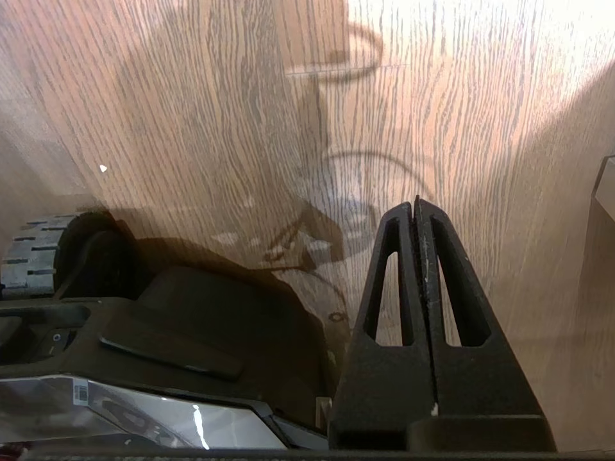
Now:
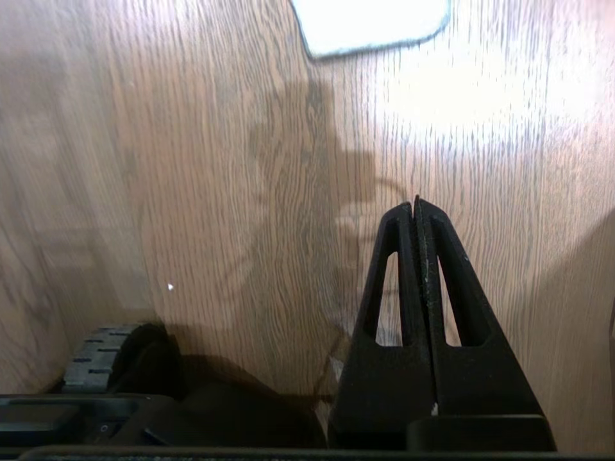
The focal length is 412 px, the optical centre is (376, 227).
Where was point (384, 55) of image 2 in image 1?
out of view
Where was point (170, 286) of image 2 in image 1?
[102, 167]
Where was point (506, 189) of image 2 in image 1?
[497, 32]
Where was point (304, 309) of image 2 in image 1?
[264, 184]
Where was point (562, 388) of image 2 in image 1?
[537, 249]
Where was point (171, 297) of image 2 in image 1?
[107, 179]
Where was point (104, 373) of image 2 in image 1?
[47, 274]
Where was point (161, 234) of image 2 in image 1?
[72, 106]
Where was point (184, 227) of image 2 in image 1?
[99, 96]
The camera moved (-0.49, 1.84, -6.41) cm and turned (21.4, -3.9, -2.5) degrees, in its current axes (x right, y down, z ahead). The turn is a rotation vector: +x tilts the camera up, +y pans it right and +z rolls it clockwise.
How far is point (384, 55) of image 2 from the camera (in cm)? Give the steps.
In image 1: out of view, so can't triangulate
Depth ≈ 45.1 cm
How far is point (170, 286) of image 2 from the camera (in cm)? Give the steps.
In image 1: (102, 167)
Lens distortion: small
Corrected for the turn = (102, 167) rotated by (-21.4, 3.9, 2.5) degrees = (138, 311)
Shift in x = 138 − 170 = -32 px
Pixels from centre = 138 − 376 = -238 px
Depth = (focal length × move right − pixels from centre × move ahead) / shift = (412 × (-0.49) − (-238) × (-6.41)) / (-32) = (-201.88 − 1525.58) / (-32) = -1727.46 / (-32) = 54.0 cm
